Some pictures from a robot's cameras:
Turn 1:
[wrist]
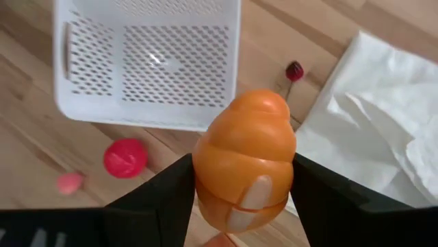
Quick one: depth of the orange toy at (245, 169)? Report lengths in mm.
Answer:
81 millimeters
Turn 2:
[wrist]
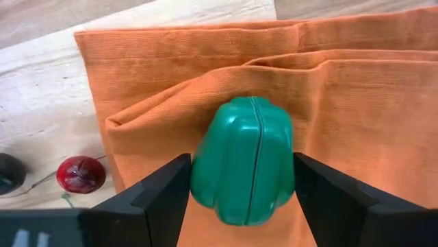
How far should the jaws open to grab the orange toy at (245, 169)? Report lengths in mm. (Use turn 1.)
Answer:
41 millimeters
